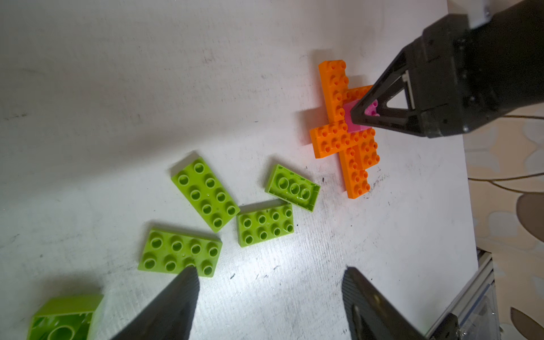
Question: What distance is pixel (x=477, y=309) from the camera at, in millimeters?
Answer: Its depth is about 436 mm.

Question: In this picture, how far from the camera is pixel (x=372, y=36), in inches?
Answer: Depth: 10.9 in.

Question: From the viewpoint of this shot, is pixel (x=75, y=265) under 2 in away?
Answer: no

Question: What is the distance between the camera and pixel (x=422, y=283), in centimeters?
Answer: 34.5 cm from the camera.

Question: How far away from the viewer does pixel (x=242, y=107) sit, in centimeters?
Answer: It's 19.7 cm away.

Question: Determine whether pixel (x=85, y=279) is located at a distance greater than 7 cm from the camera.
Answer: yes

